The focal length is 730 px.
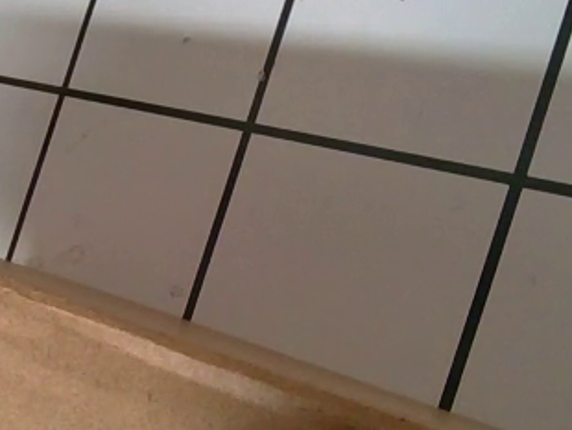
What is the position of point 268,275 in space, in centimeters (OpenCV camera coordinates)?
(-0.7, 2.3, 27.2)

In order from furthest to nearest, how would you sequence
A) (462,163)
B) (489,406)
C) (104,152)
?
(104,152) > (462,163) > (489,406)

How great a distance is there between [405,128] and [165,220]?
0.099 metres

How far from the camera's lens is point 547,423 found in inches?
8.99

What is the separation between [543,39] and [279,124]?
0.093 meters

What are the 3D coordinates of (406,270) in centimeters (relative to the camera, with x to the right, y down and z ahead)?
(4.0, 1.9, 25.4)

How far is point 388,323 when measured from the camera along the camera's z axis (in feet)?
0.827

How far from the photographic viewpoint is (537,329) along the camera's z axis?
23.5 cm

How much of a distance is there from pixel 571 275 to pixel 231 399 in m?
0.167

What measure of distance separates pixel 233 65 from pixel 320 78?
0.038 metres

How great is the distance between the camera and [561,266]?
237 mm

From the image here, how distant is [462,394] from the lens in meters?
0.239

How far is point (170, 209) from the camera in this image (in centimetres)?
29.4

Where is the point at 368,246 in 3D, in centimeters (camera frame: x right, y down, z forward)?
(2.8, 1.1, 26.0)

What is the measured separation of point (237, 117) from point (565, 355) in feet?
0.472

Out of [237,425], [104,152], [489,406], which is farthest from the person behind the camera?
[104,152]

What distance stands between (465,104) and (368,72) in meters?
0.037

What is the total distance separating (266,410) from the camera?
0.094 metres

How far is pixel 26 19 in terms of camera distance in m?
0.349

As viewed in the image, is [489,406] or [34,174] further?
[34,174]

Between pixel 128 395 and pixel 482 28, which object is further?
pixel 482 28

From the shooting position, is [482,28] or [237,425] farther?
[482,28]

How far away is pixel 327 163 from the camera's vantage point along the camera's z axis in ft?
0.897
